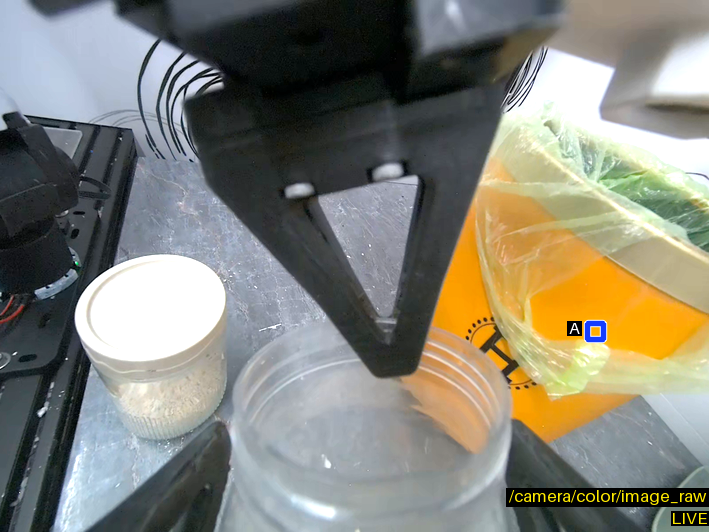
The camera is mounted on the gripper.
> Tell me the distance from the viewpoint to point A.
19.2 cm.
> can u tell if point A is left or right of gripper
Right.
